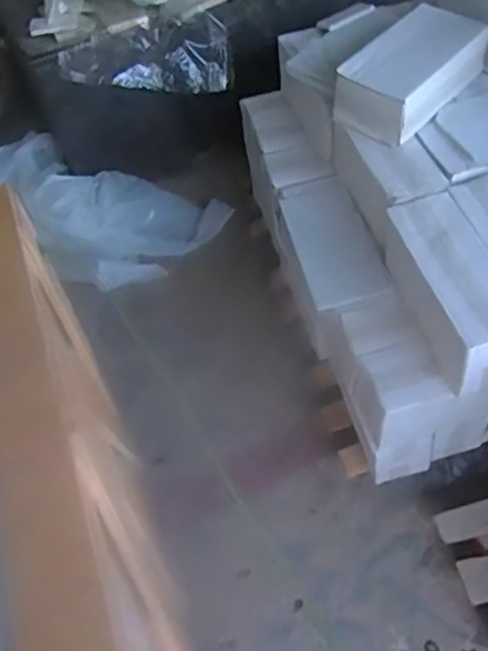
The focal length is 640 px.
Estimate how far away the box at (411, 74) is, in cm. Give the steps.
Endpoints: (349, 126), (467, 17)
Physical size ~ 32.5 cm
Apparent size = sqrt((467 - 349)**2 + (126 - 17)**2) = 161 px
Distance = focal length * physical size / apparent size = 640 * 32.5 / 161 = 129.2 cm
